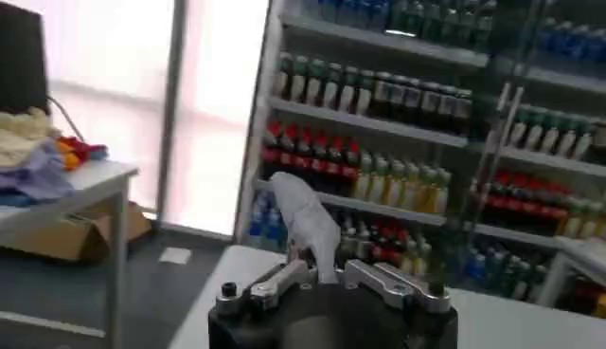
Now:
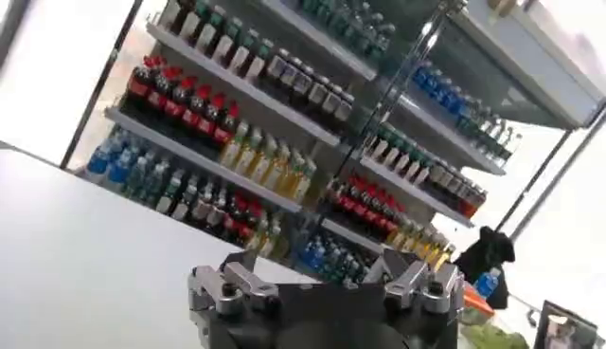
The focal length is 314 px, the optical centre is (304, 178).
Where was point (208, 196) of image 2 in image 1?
[352, 231]
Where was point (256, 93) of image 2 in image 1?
[370, 123]
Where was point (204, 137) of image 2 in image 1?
[335, 179]
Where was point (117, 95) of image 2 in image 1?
[256, 166]
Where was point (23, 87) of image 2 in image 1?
[183, 179]
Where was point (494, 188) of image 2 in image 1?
out of view
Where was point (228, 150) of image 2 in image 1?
[359, 183]
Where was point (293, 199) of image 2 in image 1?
[434, 213]
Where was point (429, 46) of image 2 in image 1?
[548, 4]
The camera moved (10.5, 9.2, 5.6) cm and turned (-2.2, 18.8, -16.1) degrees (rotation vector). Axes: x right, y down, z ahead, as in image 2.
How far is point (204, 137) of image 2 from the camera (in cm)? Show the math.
Same point in image 1: (335, 179)
Lens distortion: small
With the camera's turn undone = (335, 179) rotated by (2.2, -18.8, 16.1) degrees = (232, 161)
Parallax in x = 232 − 204 = 28 px
Pixels from centre = 232 − 304 = -72 px
Depth = (focal length × move right − pixels from centre × move ahead) / parallax = (314 × 10.5 − (-72) × 5.6) / 28 = (3297 − (-403.2)) / 28 = 3700.2 / 28 = 132.2 cm
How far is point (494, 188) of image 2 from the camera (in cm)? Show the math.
Same point in image 1: out of view, so can't triangulate
Estimated depth ≈ 241.0 cm
